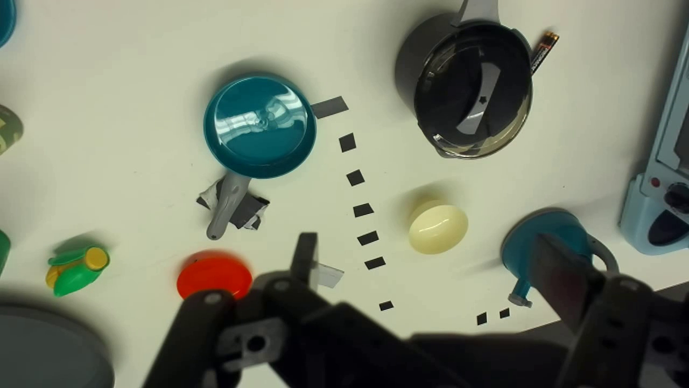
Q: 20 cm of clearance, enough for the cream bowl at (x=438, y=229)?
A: yes
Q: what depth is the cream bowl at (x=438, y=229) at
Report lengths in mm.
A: around 527 mm
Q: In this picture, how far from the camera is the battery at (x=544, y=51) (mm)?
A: around 429 mm
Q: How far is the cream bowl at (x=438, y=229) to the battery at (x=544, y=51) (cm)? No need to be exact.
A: around 24 cm
